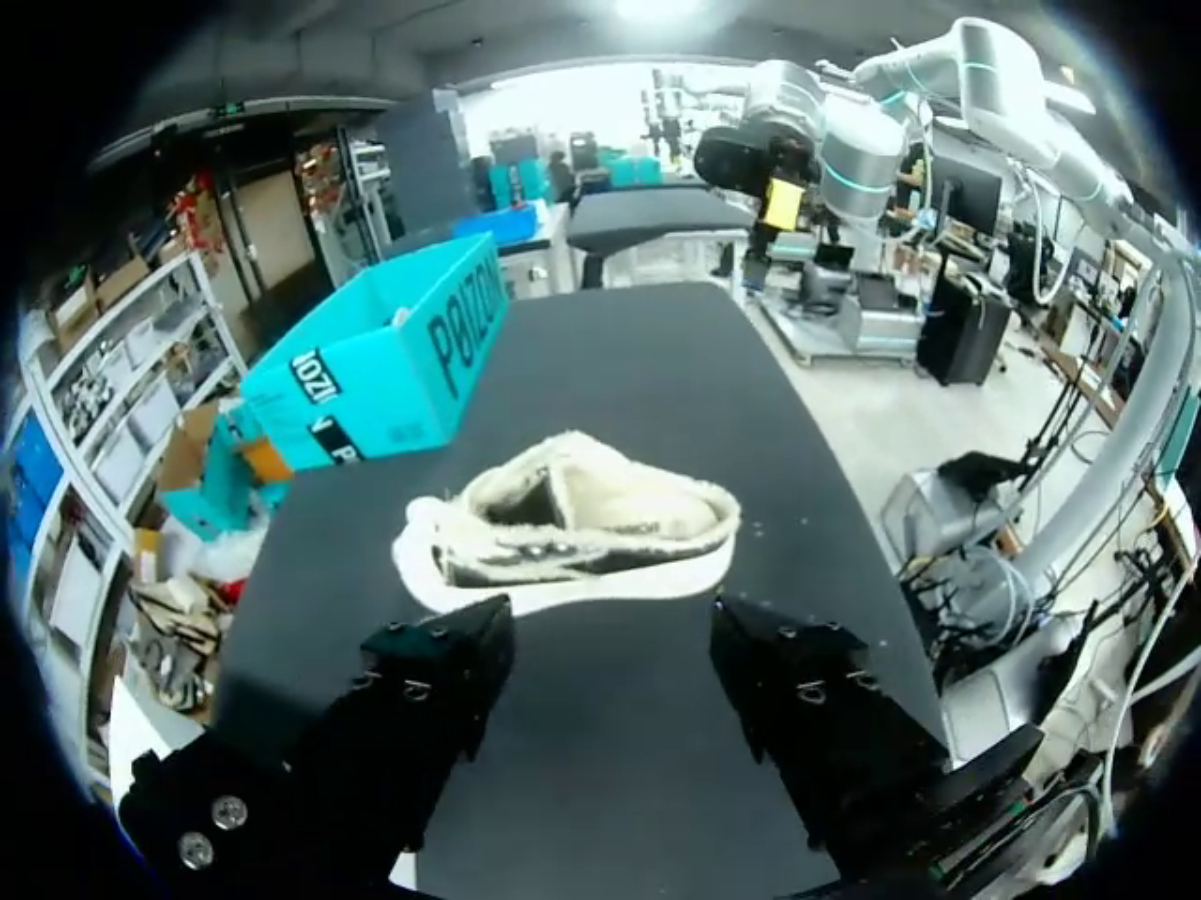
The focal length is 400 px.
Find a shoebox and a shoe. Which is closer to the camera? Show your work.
Shoebox: pixel (372, 379), depth ≈ 35.2 cm
Shoe: pixel (586, 497), depth ≈ 28.7 cm
Comparison: 28.7 < 35.2
Closer: shoe
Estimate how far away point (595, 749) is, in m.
0.21
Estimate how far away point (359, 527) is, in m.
0.36
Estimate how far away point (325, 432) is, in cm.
39.3
